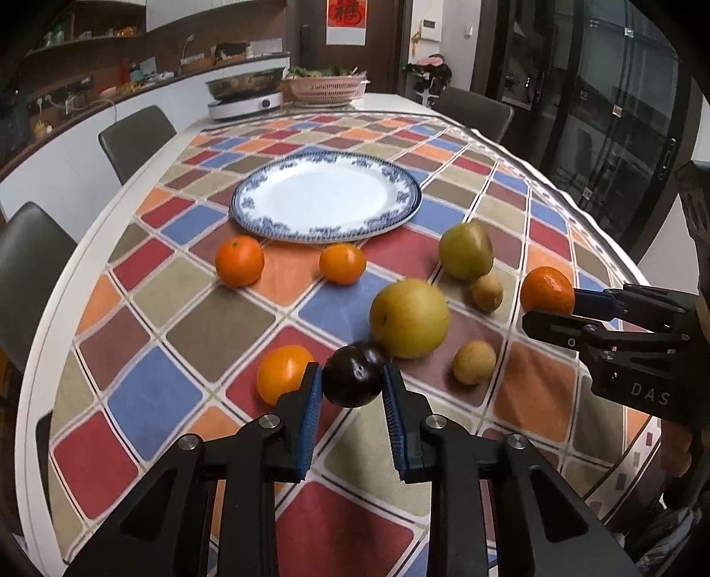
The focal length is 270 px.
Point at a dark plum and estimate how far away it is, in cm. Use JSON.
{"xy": [354, 377], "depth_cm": 10.9}
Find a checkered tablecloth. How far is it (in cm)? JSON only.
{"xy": [200, 328], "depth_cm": 18.0}
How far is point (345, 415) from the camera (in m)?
0.148
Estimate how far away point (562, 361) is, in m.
0.168
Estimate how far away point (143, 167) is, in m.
0.433
